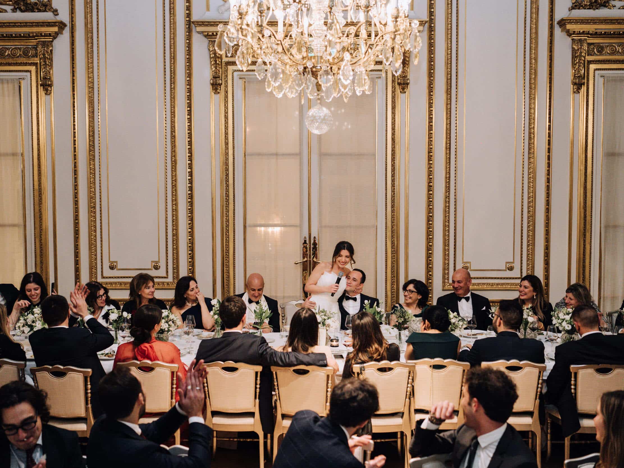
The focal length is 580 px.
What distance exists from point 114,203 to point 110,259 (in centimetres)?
66

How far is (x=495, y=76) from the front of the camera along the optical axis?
6575 mm

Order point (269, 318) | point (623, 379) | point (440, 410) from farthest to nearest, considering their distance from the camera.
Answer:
point (269, 318) → point (623, 379) → point (440, 410)

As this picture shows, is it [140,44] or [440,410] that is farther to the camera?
[140,44]

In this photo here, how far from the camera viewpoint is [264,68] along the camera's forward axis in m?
5.06

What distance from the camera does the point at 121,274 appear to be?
6.86 m

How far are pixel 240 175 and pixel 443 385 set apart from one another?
3.90 metres

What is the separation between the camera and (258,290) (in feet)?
18.9

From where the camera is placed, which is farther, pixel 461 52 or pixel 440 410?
pixel 461 52

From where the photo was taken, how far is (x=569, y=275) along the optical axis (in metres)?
6.70

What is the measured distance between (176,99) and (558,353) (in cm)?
490

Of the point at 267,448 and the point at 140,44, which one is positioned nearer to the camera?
the point at 267,448

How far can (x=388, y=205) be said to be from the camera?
6.76 metres

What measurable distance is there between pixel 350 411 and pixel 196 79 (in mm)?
5238

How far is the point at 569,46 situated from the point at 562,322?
3.52 m

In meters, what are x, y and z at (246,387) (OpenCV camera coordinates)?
(-0.43, 0.99, 3.76)

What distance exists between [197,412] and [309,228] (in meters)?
4.51

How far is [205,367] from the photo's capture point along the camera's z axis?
96.9 inches

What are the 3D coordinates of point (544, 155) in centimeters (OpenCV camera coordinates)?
(267, -90, 662)

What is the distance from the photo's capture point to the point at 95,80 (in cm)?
671

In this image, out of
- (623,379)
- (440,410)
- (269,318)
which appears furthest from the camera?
(269,318)

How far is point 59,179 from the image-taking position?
6793 millimetres

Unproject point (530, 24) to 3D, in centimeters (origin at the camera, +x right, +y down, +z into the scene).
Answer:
(248, -237, 652)
